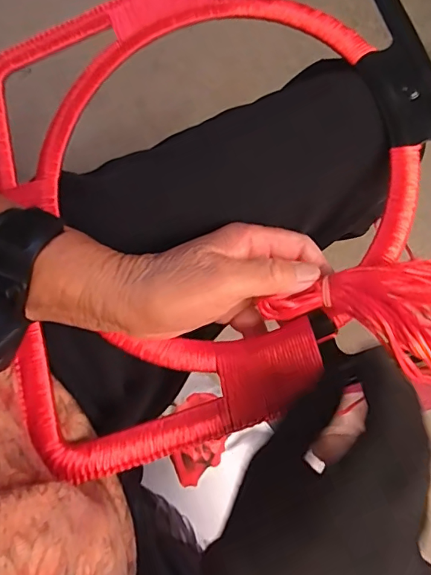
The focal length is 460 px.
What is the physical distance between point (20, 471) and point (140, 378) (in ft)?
0.371

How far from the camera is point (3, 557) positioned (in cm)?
23.3

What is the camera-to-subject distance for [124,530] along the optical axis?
1.021 ft

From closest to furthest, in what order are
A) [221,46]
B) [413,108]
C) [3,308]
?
[3,308], [413,108], [221,46]

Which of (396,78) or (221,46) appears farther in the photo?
(221,46)

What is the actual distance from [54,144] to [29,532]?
0.248 m

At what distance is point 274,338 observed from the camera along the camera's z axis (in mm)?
296

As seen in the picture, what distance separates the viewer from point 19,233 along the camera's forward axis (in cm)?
27.4

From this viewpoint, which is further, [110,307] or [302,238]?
[302,238]

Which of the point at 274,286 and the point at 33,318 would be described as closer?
the point at 274,286

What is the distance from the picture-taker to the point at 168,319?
264mm

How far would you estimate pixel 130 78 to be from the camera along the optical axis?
3.056ft

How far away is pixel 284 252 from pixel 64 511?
182 mm

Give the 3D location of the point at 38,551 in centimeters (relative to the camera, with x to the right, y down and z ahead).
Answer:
(-8.2, 12.1, 24.3)

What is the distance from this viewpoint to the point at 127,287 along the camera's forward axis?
0.263 metres

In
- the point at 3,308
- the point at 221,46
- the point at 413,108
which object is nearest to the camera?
the point at 3,308

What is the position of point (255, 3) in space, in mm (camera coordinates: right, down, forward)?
(30, -212, 314)

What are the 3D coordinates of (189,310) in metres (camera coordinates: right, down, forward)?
(-0.014, 0.011, 0.260)

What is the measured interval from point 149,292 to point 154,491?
24.6 cm

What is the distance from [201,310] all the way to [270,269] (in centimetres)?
4.6

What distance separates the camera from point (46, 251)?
10.60 inches

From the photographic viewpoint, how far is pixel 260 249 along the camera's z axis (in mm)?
283

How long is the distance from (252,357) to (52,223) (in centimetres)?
14.8
